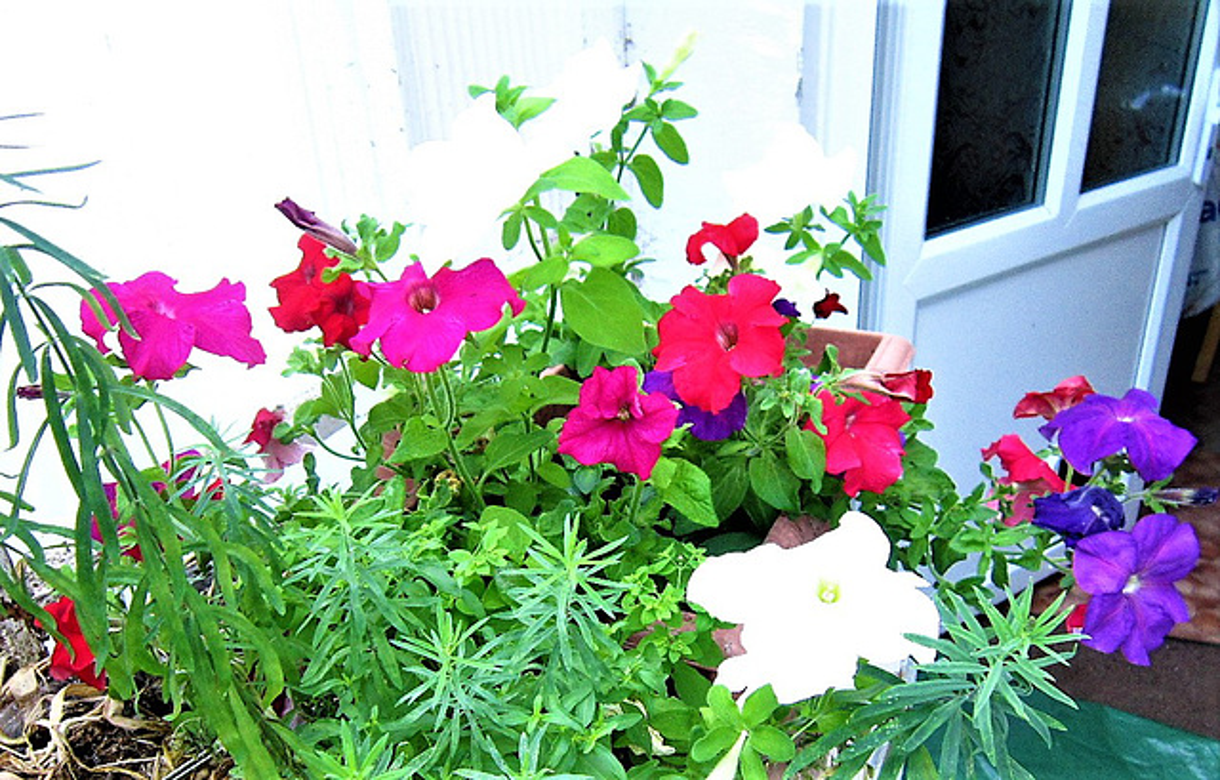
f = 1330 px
(1) How much extra distance from the camera does the terracotta planter at (x=862, y=349) have compared with the plant stem at (x=448, y=433)?
Solution: 221 mm
(2) Which is at less depth: the magenta petunia flower at (x=176, y=325) or the purple petunia flower at (x=1135, y=584)?
Solution: the magenta petunia flower
(3) Who's closer to the camera, the spot at (x=639, y=50) or the white petunia flower at (x=816, y=611)?
Solution: the white petunia flower at (x=816, y=611)
